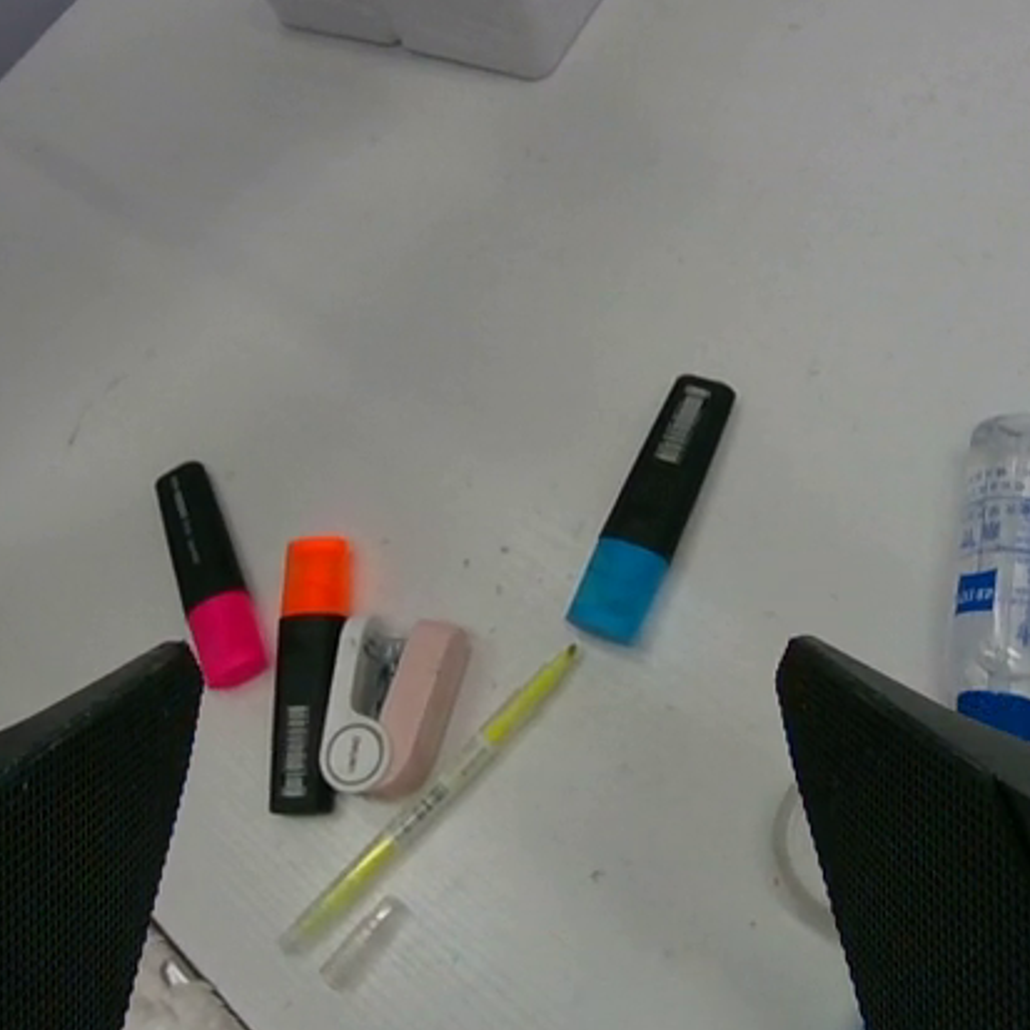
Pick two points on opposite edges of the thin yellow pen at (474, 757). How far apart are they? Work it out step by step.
Physical size ≈ 14.6 cm
Edge pixels: (286, 952), (577, 651)
Size in the image = √((577 − 286)² + (952 − 651)²) = 419 px
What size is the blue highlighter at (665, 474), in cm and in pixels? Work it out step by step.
Physical size ≈ 10.5 cm
Edge pixels: (598, 637), (706, 379)
Size in the image = √((706 − 598)² + (637 − 379)²) = 280 px
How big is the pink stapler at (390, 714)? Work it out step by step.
Physical size ≈ 5.5 cm
Edge pixels: (376, 793), (406, 636)
Size in the image = √((406 − 376)² + (793 − 636)²) = 160 px
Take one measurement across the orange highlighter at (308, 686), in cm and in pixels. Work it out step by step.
Physical size ≈ 10.4 cm
Edge pixels: (297, 813), (321, 537)
Size in the image = √((321 − 297)² + (813 − 537)²) = 277 px
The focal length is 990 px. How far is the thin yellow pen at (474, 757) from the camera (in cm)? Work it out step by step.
Depth = focal length × physical size / size in the image = 990 × 14.6 / 419 = 34.5 cm
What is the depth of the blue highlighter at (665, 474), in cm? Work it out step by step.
Depth = focal length × physical size / size in the image = 990 × 10.5 / 280 = 37.1 cm
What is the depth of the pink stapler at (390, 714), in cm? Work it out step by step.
Depth = focal length × physical size / size in the image = 990 × 5.5 / 160 = 34.0 cm
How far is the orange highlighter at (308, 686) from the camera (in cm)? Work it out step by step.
Depth = focal length × physical size / size in the image = 990 × 10.4 / 277 = 37.2 cm
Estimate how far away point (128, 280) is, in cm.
50.0
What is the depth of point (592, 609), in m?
0.340
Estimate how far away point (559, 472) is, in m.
0.383
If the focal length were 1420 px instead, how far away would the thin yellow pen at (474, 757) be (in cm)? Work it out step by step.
Depth = focal length × physical size / size in the image = 1420 × 14.6 / 419 = 49.5 cm
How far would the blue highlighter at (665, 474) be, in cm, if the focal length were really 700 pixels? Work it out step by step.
Depth = focal length × physical size / size in the image = 700 × 10.5 / 280 = 26.2 cm
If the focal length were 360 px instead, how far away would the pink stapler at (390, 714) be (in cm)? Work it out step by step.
Depth = focal length × physical size / size in the image = 360 × 5.5 / 160 = 12.4 cm
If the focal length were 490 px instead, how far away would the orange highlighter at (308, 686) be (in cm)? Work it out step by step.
Depth = focal length × physical size / size in the image = 490 × 10.4 / 277 = 18.4 cm
